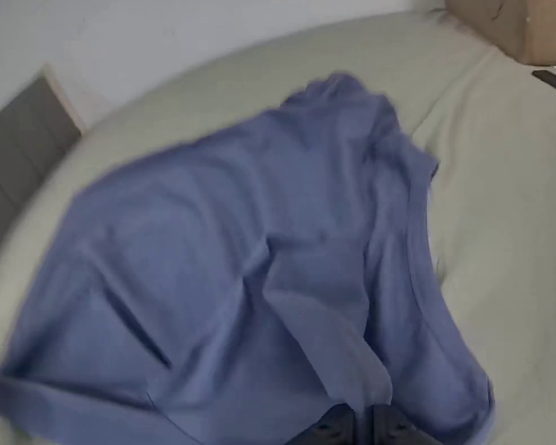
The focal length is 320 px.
The distance from the camera to the point at (269, 81) is 24.0 inches.
The camera is separated from the point at (168, 67) by 44.5 inches.
Of the point at (174, 63) and the point at (456, 26), the one with the larger depth is the point at (174, 63).
